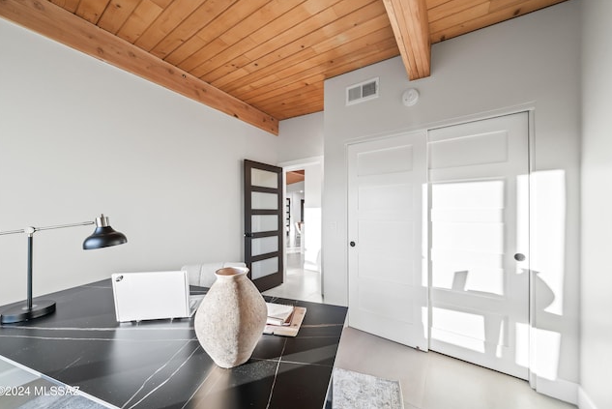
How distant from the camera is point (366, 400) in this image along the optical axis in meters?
1.56

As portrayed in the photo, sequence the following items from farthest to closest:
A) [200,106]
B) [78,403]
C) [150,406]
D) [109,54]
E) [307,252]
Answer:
[307,252] → [200,106] → [109,54] → [78,403] → [150,406]

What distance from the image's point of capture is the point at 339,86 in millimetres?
2657

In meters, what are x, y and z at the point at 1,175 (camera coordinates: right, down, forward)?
(-1.99, -0.19, 1.51)

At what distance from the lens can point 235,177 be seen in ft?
10.6

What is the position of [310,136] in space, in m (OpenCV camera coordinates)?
(0.07, -1.04, 3.62)

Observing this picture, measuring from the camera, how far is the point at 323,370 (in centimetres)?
81

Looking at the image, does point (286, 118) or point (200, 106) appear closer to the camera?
point (200, 106)

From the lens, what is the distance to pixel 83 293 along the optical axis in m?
1.53

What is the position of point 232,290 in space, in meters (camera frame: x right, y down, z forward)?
(-0.24, 0.28, 0.77)

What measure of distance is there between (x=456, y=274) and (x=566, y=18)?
201 cm

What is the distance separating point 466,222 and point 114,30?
3.40 m

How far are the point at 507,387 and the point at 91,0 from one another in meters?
4.12

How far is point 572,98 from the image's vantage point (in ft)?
5.31

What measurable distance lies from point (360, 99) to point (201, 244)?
2.43m

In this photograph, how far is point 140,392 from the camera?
2.28 feet

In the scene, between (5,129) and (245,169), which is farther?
(245,169)

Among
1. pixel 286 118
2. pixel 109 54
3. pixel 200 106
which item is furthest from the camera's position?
pixel 286 118

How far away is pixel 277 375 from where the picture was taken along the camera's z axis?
78 centimetres

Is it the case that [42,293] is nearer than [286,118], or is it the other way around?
[42,293]

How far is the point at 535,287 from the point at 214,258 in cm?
303

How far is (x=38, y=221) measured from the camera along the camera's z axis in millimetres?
1640

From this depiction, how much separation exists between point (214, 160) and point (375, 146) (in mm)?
1940
